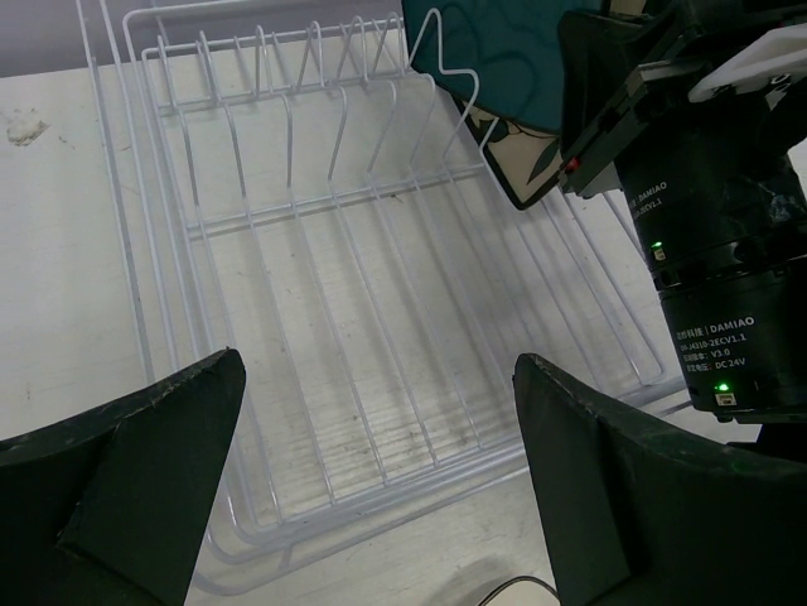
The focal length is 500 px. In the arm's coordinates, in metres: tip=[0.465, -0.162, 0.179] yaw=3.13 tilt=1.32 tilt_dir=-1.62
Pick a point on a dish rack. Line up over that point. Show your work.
Dish rack: at (318, 224)
Going straight down, the gripper lands at: (341, 449)
Error right in the image ≈ -0.026 m
Error up in the image ≈ 0.154 m
Image right, in the arm's axes = (cos(yaw), sin(yaw)) = (cos(3.13), sin(3.13)) = (-1.000, 0.012)
Image up, in the arm's axes = (-sin(yaw), cos(yaw)) = (-0.012, -1.000)
Move = error right · image right + error up · image up = -0.026 · (-1.000, 0.012) + 0.154 · (-0.012, -1.000) = (0.024, -0.154) m
Goal = tip + move = (0.465, -0.162) + (0.024, -0.154) = (0.489, -0.316) m
Distance to move = √(0.024² + (-0.154)²) = 0.156 m
Lined up already (within 0.02 m)? 0.156 ≥ 0.02, so no
